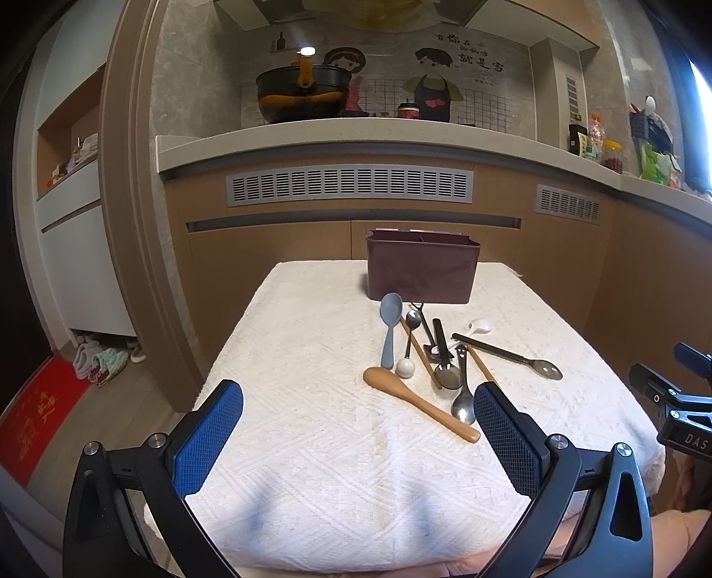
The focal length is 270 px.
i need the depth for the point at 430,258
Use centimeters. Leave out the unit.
41.7

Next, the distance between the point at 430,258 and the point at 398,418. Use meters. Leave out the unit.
0.260

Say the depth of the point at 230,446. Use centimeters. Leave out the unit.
20.9

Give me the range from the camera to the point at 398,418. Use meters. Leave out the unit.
0.245

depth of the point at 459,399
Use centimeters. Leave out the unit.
25.4

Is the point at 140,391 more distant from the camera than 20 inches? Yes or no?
Yes

